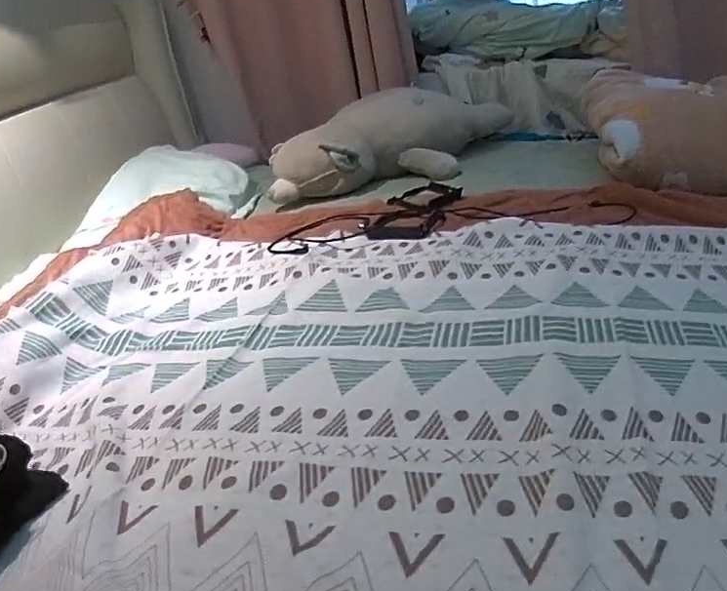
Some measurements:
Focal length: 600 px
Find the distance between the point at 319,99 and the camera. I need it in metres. By my estimate, the point at 319,99 is 1.77 m from the camera.
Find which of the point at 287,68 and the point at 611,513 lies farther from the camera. Between the point at 287,68 and the point at 611,513, the greater distance from the camera belongs to the point at 287,68.
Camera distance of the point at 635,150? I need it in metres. The depth of the point at 635,150 is 1.07 m.
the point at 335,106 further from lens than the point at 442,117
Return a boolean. True
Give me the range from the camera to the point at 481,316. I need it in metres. Measured from the camera, the point at 481,316 is 0.70 m away.
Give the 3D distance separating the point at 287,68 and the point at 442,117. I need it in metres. From the point at 287,68 to the point at 442,117 it is 0.58 m.
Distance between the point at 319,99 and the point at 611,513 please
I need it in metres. Measured in 3D, the distance from the point at 319,99 to the point at 611,513 is 1.61 m.
